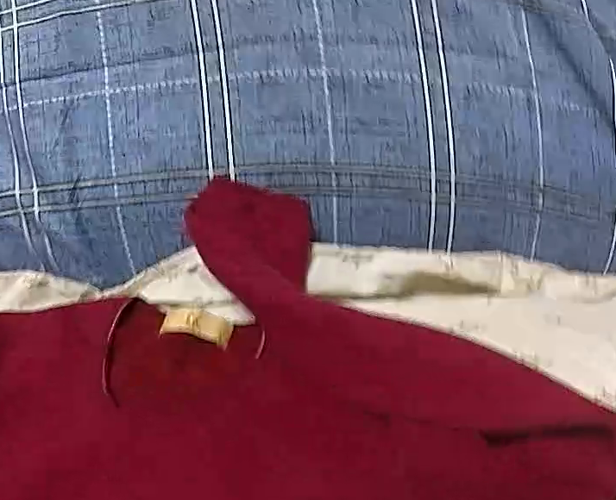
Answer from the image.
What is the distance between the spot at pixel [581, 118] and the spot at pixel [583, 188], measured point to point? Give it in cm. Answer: Around 5.1 centimeters.
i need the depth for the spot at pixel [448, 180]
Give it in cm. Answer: Around 36.3 centimeters.
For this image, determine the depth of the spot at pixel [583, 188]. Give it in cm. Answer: Around 35.7 centimeters.
